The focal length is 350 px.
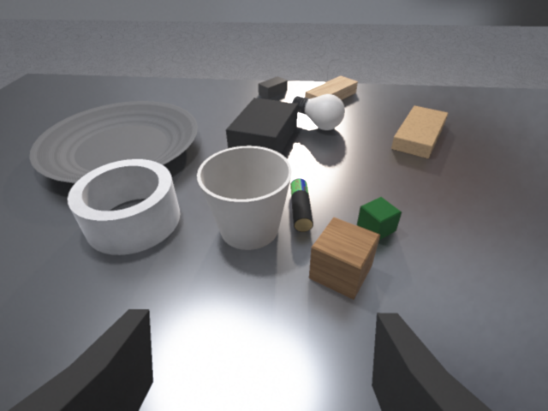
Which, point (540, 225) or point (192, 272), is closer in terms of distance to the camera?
point (192, 272)

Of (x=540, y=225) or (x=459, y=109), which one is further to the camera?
(x=459, y=109)

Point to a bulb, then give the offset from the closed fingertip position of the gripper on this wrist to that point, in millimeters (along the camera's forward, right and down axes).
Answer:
(322, 110), offset (403, 73, -178)

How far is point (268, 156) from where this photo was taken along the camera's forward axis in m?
0.360

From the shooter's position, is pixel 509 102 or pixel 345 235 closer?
pixel 345 235

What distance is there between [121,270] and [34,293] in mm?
76

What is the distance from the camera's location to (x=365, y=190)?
42.7cm

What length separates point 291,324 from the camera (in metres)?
0.294

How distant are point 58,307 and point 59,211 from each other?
0.140 meters

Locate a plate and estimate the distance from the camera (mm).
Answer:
(112, 138), 523 mm

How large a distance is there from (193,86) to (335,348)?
56.2 centimetres

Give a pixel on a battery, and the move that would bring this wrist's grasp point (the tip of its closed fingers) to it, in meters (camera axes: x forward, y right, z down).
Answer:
[300, 205], offset (0.274, 0.032, -0.041)

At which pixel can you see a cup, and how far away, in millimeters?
[246, 182], 383 millimeters

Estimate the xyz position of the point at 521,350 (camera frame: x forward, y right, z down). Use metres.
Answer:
(0.274, 0.193, 0.114)

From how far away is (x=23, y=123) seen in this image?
1.872 feet

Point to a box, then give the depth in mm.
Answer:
(264, 125), 477 mm

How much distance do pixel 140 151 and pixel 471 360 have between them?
452 mm

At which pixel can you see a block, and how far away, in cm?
(379, 217), 34.8 cm

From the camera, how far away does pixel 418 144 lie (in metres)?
0.472

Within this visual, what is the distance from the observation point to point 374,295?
314mm

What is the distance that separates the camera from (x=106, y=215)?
1.077 ft

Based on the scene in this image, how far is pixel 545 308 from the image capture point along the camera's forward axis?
30.2 cm

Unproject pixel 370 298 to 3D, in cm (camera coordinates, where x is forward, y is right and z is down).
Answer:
(31.2, 8.6, 8.3)
